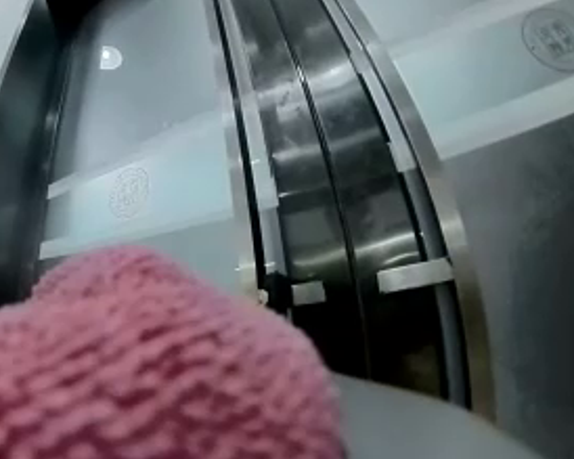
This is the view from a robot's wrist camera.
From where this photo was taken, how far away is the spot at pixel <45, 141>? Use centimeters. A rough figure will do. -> About 83 centimeters.
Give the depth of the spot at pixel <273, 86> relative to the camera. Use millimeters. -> Maybe 568 millimeters.
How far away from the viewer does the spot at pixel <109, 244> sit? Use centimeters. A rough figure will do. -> Approximately 63 centimeters.
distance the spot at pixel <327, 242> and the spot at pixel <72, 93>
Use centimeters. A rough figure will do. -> About 98 centimeters.
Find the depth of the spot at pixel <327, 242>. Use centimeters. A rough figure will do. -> About 48 centimeters.
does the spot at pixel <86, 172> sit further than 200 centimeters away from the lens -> No
